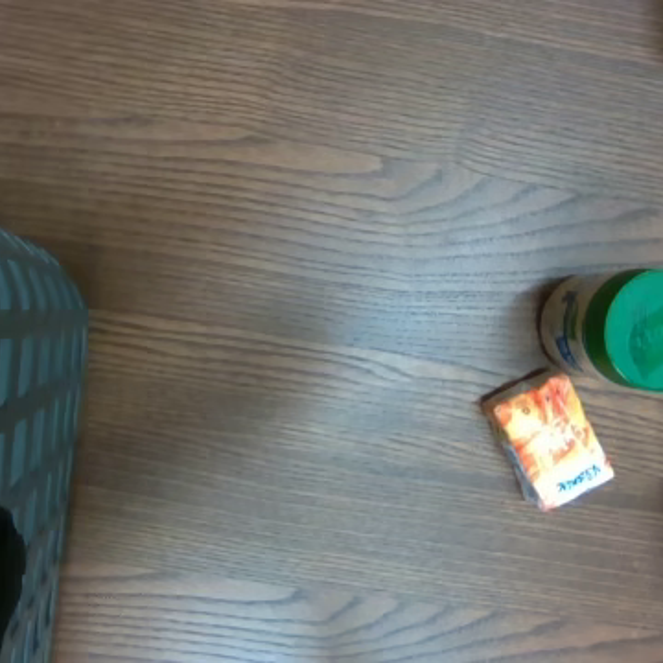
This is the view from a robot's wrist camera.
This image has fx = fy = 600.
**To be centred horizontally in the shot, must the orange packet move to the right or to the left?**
Left

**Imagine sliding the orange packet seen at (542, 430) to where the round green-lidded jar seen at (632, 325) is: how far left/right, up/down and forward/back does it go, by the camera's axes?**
1.1 in right, 2.5 in up and 2.2 in back

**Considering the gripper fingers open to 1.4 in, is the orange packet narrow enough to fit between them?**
No

